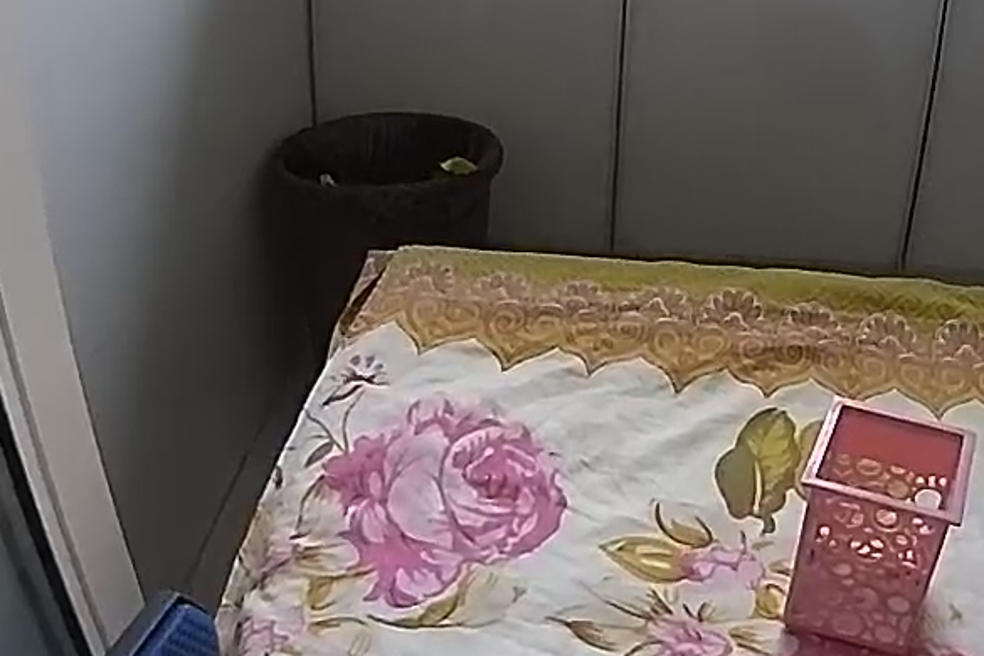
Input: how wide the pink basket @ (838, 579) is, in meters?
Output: 0.066 m.
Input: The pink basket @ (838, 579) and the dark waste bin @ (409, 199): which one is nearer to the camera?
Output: The pink basket.
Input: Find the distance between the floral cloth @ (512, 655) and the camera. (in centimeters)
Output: 48.9 cm.
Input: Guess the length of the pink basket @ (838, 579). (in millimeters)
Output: 117 mm.
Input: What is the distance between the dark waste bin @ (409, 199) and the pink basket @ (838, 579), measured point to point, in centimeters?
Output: 66.6 cm.
